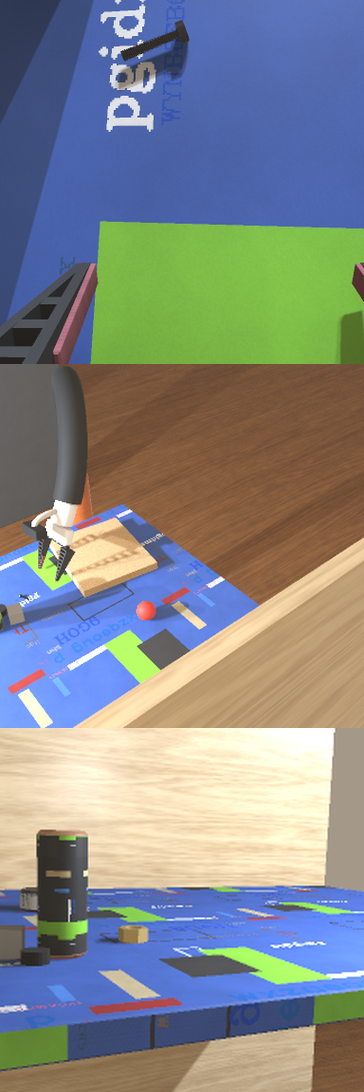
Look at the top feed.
[INFO] distance from camera to the bolt at pixel (157, 41): 136 mm
[INFO] Euclidean the bolt at pixel (157, 41)–the spot at pixel (84, 175): 53 mm
[INFO] the spot at pixel (109, 295) depth from viewpoint: 131 mm
[INFO] depth to the spot at pixel (244, 18): 138 mm
[INFO] the spot at pixel (278, 150) distance from viewpoint: 129 mm
[INFO] d(the spot at pixel (109, 295), the spot at pixel (244, 18)): 107 mm
